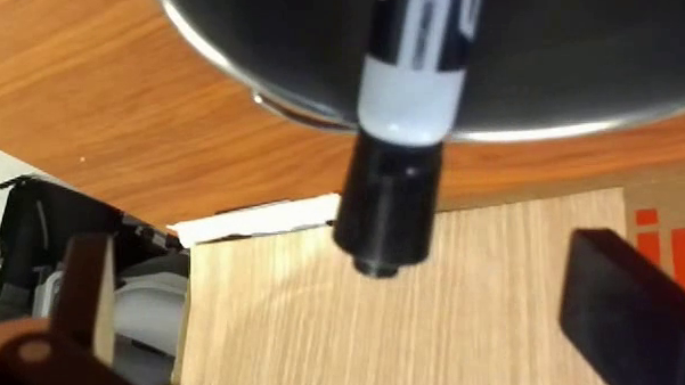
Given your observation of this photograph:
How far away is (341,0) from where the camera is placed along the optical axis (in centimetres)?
17.6

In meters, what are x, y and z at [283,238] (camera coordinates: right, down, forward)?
(-0.029, 0.022, 0.407)

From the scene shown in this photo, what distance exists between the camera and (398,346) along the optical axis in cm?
35.2

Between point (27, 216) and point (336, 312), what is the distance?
198.9 centimetres

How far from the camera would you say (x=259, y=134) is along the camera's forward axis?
0.320 meters

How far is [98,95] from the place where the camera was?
1.001ft

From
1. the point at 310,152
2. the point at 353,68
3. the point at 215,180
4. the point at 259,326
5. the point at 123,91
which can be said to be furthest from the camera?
the point at 259,326

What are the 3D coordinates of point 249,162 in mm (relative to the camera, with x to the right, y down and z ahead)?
(-38, -12, 342)

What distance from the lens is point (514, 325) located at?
0.326 m

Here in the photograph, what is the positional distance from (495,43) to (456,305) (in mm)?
192

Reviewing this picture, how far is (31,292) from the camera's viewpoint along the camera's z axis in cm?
196.8

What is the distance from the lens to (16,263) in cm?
208.2

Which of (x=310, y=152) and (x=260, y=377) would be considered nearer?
(x=310, y=152)

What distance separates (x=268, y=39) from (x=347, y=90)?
0.019 m

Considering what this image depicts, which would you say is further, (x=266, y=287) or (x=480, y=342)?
(x=266, y=287)

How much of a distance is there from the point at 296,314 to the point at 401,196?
0.248m

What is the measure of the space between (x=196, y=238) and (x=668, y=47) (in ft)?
1.054

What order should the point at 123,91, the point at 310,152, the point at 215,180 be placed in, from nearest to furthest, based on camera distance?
1. the point at 123,91
2. the point at 310,152
3. the point at 215,180

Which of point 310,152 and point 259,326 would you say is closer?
point 310,152

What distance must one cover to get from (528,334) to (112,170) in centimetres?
18.6

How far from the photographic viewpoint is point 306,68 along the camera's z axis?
0.541ft

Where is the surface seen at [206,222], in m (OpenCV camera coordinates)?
(-0.067, 0.015, 0.411)

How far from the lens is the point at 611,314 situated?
150 millimetres
